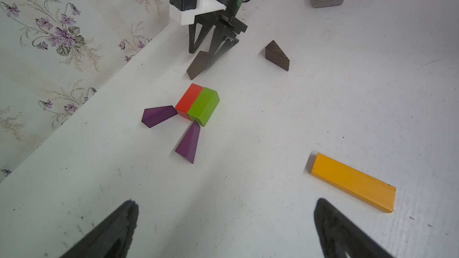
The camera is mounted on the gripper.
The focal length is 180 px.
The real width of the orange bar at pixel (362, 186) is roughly 0.031 m.
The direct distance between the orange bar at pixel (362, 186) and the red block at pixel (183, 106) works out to 0.287 m.
